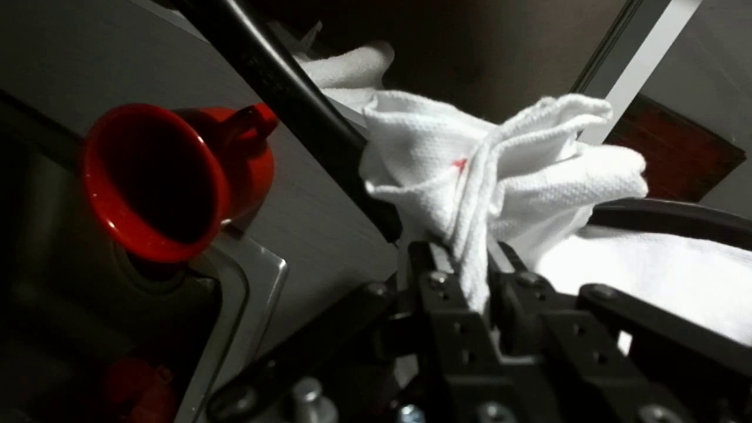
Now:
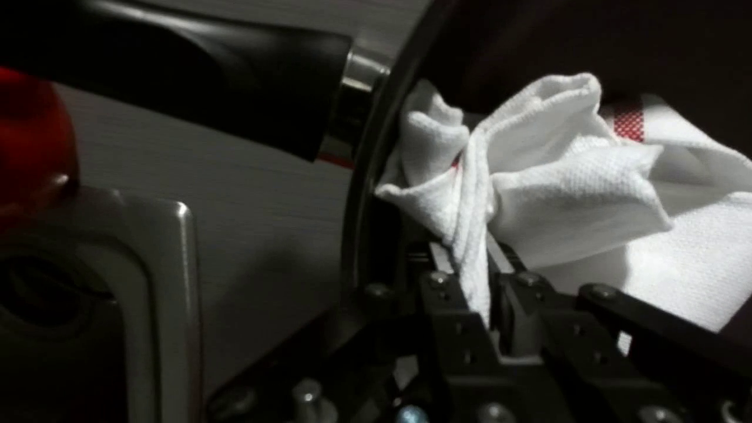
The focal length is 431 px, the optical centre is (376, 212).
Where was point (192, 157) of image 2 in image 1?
[306, 240]
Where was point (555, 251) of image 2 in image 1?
hidden
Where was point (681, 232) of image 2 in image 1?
hidden
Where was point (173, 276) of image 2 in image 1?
[266, 299]
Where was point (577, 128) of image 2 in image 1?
hidden
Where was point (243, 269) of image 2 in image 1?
[307, 312]
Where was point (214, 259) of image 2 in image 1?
[293, 299]
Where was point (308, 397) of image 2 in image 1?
on the gripper
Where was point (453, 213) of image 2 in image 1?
moved
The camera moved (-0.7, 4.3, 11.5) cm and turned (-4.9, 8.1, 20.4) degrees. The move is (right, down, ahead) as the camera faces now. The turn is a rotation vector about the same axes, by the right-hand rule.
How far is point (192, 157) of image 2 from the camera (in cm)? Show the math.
Match in image 1: (306, 240)
Lens distortion: small
Corrected for the turn = (306, 240) rotated by (4.9, -8.1, -20.4) degrees = (251, 238)
Disparity in y = 238 − 157 = 81 px
Pixels from centre = 238 − 212 = 26 px
Depth = (focal length × move down − pixels from centre × move ahead) / disparity = (431 × 4.3 − 26 × 11.5) / 81 = (1853.3 − 299) / 81 = 1554.3 / 81 = 19.2 cm
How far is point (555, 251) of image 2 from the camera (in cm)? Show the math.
Match in image 1: hidden, so can't triangulate
Estimated depth ≈ 16.9 cm
